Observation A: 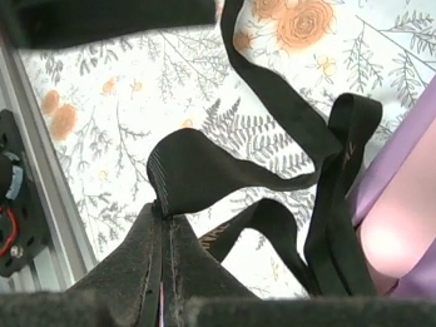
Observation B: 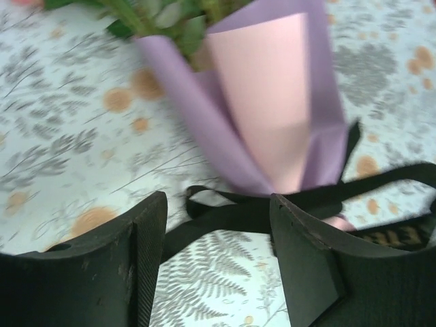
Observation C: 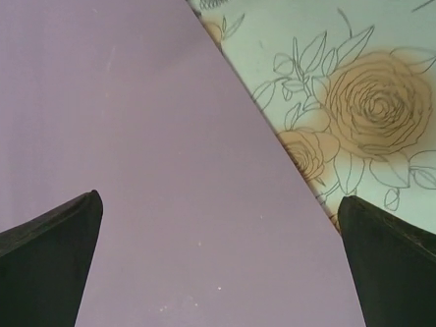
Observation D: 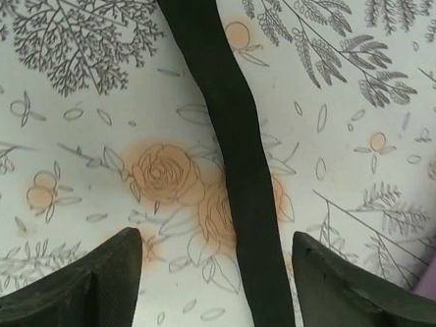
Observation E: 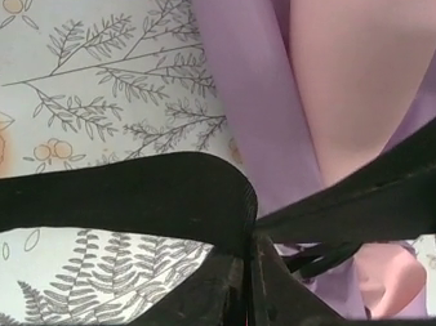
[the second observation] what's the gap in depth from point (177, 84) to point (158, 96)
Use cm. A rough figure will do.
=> ~6 centimetres.
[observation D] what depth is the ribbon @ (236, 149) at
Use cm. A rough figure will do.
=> ~18 centimetres.
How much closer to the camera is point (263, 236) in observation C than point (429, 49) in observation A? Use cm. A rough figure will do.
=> 12 centimetres.
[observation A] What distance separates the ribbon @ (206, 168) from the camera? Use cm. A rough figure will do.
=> ~14 centimetres.
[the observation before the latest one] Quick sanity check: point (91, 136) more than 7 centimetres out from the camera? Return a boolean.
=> True
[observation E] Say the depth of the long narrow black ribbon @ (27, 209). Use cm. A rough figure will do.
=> ~26 centimetres.
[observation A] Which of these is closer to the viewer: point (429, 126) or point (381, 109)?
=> Point (429, 126).
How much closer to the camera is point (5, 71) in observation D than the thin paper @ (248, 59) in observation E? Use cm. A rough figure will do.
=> 11 centimetres.
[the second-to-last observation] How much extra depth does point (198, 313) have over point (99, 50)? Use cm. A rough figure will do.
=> ~4 centimetres.
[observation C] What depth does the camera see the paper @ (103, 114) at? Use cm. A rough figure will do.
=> ~22 centimetres.
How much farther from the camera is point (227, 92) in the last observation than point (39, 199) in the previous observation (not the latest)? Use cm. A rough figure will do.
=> 11 centimetres.
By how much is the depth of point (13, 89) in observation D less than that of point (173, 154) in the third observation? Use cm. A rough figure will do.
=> 6 centimetres.
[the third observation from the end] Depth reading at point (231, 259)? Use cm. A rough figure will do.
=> ~22 centimetres.
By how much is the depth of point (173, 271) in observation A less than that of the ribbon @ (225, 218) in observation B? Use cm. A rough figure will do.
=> 19 centimetres.
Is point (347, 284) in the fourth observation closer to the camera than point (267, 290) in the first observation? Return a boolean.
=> True
